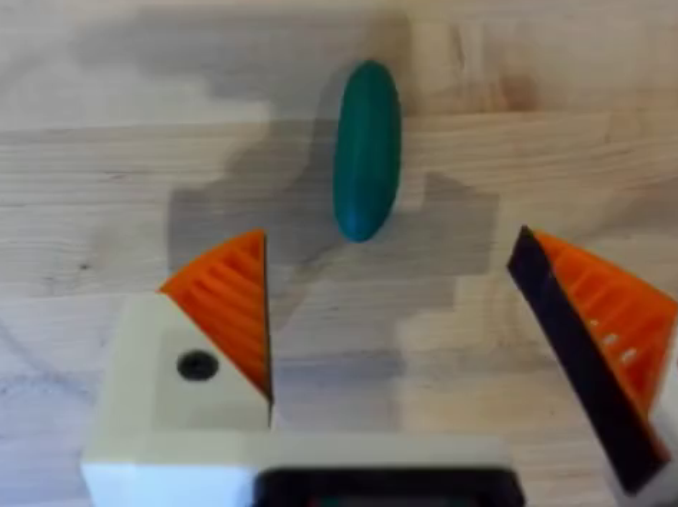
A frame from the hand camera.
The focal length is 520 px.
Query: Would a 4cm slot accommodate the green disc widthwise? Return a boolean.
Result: True
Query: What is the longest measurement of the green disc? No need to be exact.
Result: 8cm.
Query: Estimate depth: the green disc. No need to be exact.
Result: 22cm.
